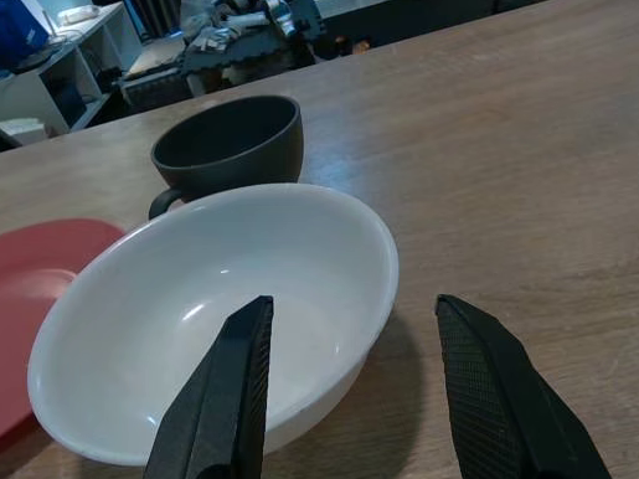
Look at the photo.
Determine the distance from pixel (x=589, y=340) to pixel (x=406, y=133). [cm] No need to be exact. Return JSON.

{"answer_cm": 26}

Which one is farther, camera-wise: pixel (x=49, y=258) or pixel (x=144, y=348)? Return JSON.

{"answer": "pixel (x=49, y=258)"}

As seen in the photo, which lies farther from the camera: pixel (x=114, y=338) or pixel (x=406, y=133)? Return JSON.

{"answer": "pixel (x=406, y=133)"}

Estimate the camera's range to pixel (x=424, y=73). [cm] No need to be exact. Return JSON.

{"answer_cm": 56}

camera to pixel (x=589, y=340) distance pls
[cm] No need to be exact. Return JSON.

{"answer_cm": 23}

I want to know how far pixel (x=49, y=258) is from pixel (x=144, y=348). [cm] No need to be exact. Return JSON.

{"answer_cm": 18}

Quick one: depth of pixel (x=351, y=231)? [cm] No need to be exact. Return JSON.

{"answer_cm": 24}

